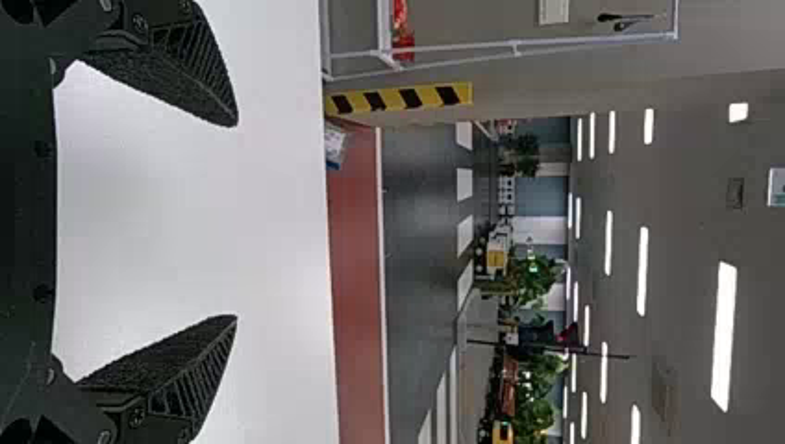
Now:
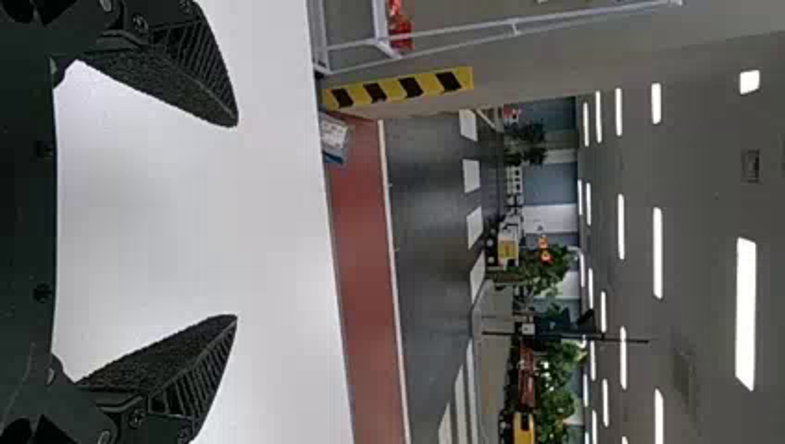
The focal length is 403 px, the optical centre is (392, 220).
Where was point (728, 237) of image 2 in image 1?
[710, 261]
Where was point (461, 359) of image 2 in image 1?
[445, 366]
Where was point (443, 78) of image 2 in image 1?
[443, 92]
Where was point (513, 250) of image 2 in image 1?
[502, 260]
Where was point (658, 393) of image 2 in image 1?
[635, 408]
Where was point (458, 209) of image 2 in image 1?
[449, 217]
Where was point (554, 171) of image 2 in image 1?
[546, 183]
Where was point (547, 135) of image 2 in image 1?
[540, 148]
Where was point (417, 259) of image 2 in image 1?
[406, 266]
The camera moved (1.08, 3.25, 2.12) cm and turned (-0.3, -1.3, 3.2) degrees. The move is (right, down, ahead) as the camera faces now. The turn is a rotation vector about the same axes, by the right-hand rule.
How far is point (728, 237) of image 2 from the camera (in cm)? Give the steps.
Same point in image 1: (710, 261)
Lens distortion: small
With the camera's turn undone = (710, 261) rotated by (0.3, 1.3, -3.2) degrees = (727, 241)
Parallax in y = 241 - 237 = 4 px, too small to triangulate
Estimated depth: about 356.9 cm
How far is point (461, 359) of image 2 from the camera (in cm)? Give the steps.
Same point in image 1: (445, 366)
Lens distortion: small
With the camera's turn undone = (445, 366) rotated by (0.3, 1.3, -3.2) degrees = (462, 361)
Parallax in y = 361 - 359 = 2 px, too small to triangulate
Estimated depth: about 567.6 cm
